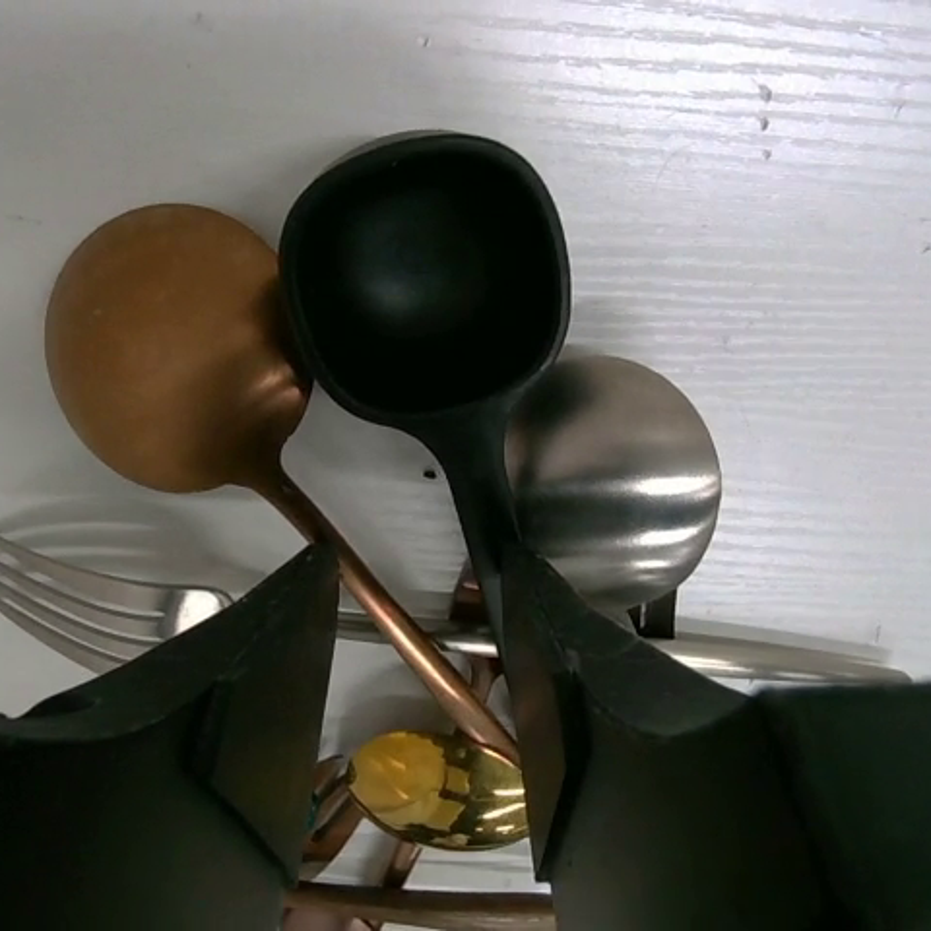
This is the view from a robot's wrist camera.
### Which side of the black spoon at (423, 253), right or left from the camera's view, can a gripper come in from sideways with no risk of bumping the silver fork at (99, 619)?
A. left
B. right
B

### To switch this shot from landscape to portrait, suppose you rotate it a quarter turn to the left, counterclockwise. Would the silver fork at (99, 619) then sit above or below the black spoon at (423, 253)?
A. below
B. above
A

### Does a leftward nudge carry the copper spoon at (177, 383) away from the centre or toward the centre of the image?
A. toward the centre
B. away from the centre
B

